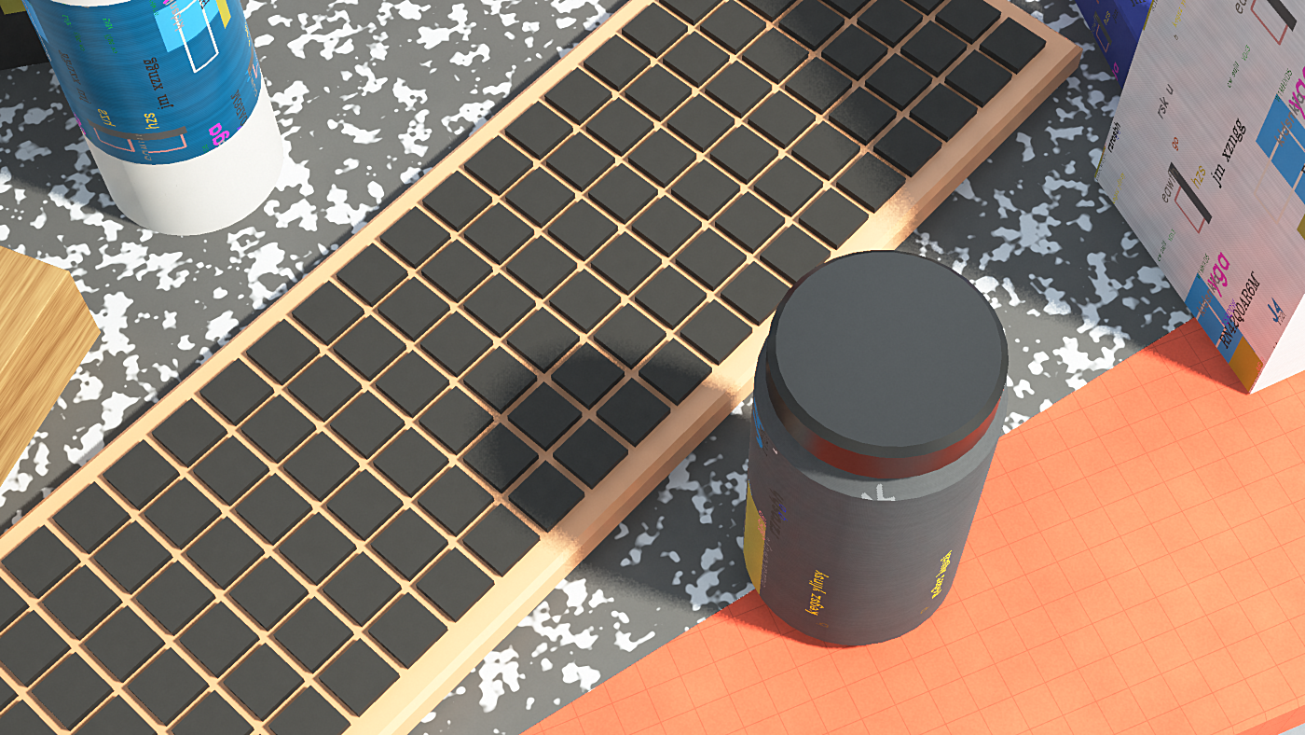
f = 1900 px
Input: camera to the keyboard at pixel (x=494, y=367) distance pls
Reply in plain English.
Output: Along the camera's viewing axis, the keyboard at pixel (x=494, y=367) is 58.2 centimeters out.
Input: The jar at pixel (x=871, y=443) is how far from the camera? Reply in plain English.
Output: From the viewpoint of this photo, the jar at pixel (x=871, y=443) is 44.9 centimeters away.
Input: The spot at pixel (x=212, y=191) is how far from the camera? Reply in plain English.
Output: From the lens, the spot at pixel (x=212, y=191) is about 61.1 centimeters away.
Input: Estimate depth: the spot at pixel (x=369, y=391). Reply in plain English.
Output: Measured from the camera, the spot at pixel (x=369, y=391) is 57.8 centimeters away.
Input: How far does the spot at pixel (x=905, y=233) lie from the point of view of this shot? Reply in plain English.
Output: Seen from the camera, the spot at pixel (x=905, y=233) lies at a depth of 61.8 centimeters.
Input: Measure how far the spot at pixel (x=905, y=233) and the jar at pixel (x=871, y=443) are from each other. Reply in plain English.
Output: The real-world distance between the spot at pixel (x=905, y=233) and the jar at pixel (x=871, y=443) is approximately 18.2 centimeters.
